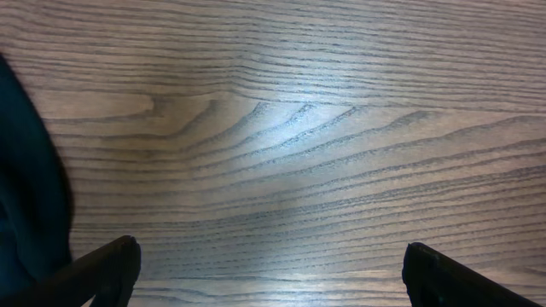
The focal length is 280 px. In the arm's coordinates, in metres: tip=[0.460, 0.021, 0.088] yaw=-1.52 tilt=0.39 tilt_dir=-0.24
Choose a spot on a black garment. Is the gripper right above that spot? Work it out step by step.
Black garment: pixel (35, 212)
Spot straight below the gripper: (256, 192)
Gap right in the image ≈ -0.123 m
Gap up in the image ≈ -0.005 m
Image right, in the arm's axes = (cos(yaw), sin(yaw)) = (cos(-1.52), sin(-1.52)) = (0.051, -0.999)
Image up, in the arm's axes = (-sin(yaw), cos(yaw)) = (0.999, 0.051)
Move = gap right · image right + gap up · image up = -0.123 · (0.051, -0.999) + (-0.005) · (0.999, 0.051) = (-0.011, 0.123) m
Goal = tip + move = (0.460, 0.021) + (-0.011, 0.123) = (0.449, 0.144) m
Length of the move = √((-0.011)² + 0.123²) = 0.123 m
Lined up (within 0.02 m)? 0.123 ≥ 0.02, so no
